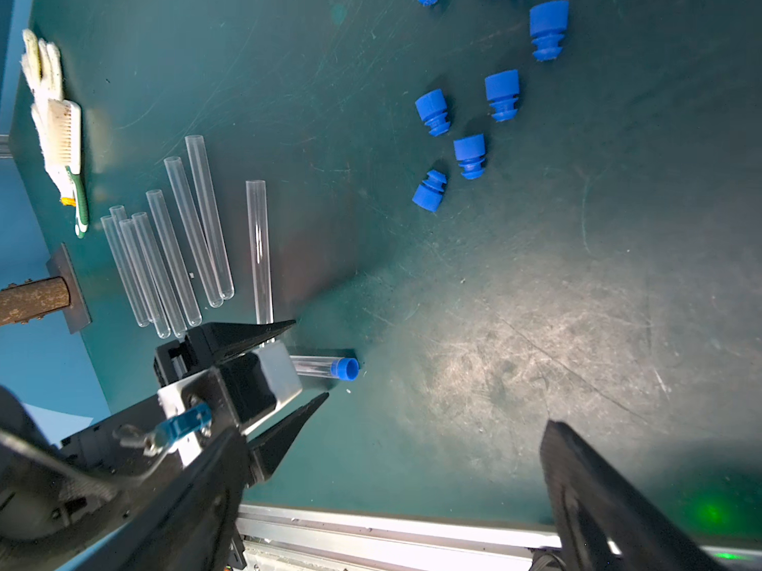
Operator: Robot, is the blue stopper at pixel (548, 15) under 70 millimeters from your finger tips? (Y/N)
Robot: N
Operator: How far must I push the gripper forward so the fingertips line up with the small bright-blue plastic stopper at pixel (470, 147)? In mm, please.
Robot: 124
Operator: How far laterally do the gripper fingers have to travel to be aligned with the small bright-blue plastic stopper at pixel (470, 147)? In mm, please. Use signs: + is right.
Robot: +42
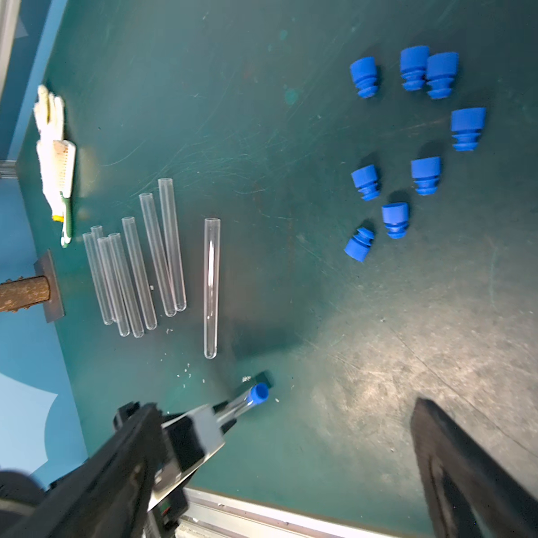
Operator: Robot, is the small bright-blue plastic stopper at pixel (395, 211) under 58 millimeters from your finger tips? (Y/N)
Robot: N
Operator: How far must I push the gripper forward so the fingertips line up with the blue stopper at pixel (443, 64)? In mm, please.
Robot: 133
Operator: How far laterally do the gripper fingers have to travel to be aligned with the blue stopper at pixel (443, 64)? In mm, please. Positive means right.
Robot: +89
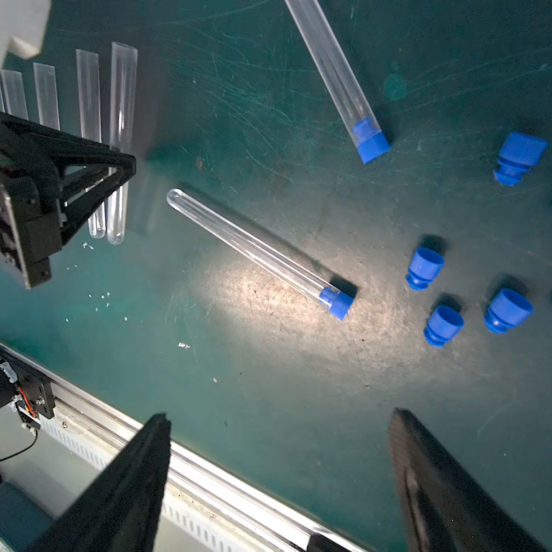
Operator: Robot, is the blue stopper at pixel (508, 311) under 80 millimeters from your finger tips? (Y/N)
Robot: N
Operator: How far must I push the gripper forward so the fingertips line up with the small bright-blue plastic stopper at pixel (425, 265)? In mm, please.
Robot: 87
Operator: How far laterally do the gripper fingers have to travel to be aligned with the small bright-blue plastic stopper at pixel (425, 265)? In mm, please. Count right as positive.
Robot: +81
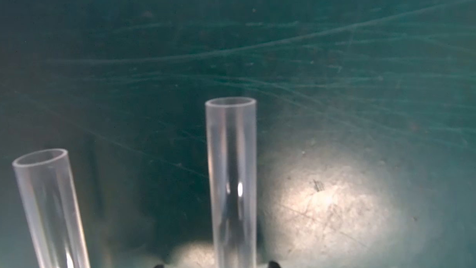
Operator: Robot, is the test tube at pixel (229, 112) under 35 millimeters from your finger tips? (Y/N)
Robot: N
